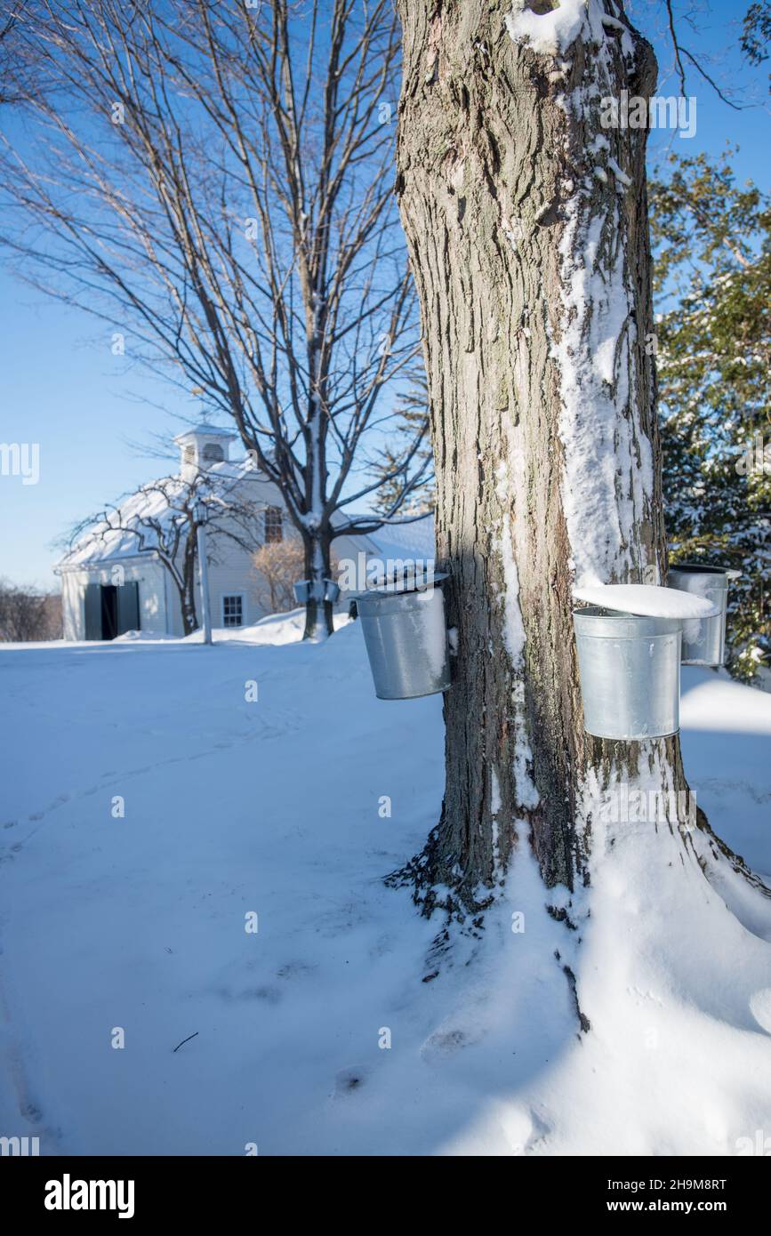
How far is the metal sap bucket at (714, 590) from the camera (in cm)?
254.9
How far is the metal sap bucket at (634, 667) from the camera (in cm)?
194.8
